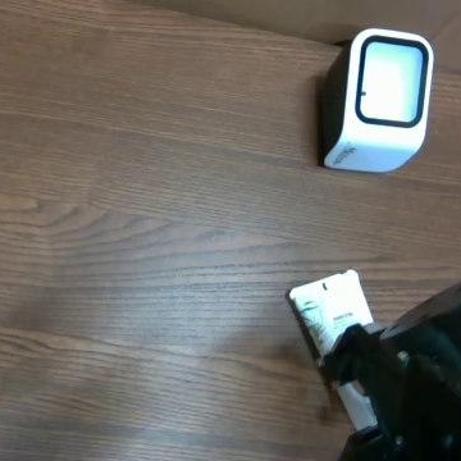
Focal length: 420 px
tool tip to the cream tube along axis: 27 centimeters.
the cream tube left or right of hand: Right.
